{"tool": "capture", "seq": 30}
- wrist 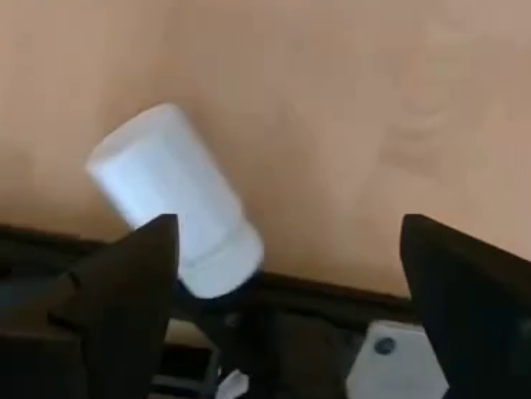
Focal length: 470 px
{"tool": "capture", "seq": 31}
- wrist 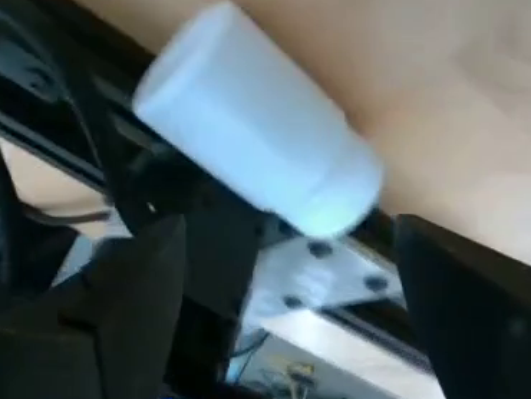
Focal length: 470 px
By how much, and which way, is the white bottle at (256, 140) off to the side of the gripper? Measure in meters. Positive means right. -0.007
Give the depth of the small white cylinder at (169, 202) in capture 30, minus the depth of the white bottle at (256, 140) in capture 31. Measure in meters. 0.050
